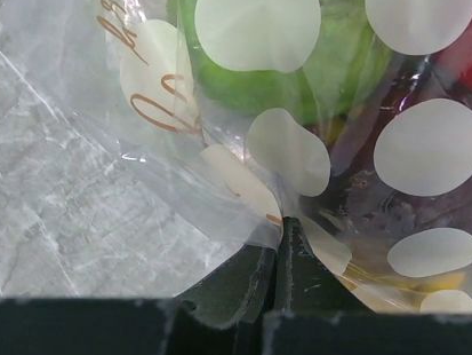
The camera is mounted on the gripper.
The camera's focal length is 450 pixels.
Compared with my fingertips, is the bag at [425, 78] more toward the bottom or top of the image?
top
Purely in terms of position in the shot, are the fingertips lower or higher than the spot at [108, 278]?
higher
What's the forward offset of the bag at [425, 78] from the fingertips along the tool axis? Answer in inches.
0.6
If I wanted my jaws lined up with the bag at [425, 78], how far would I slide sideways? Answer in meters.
right 0.039
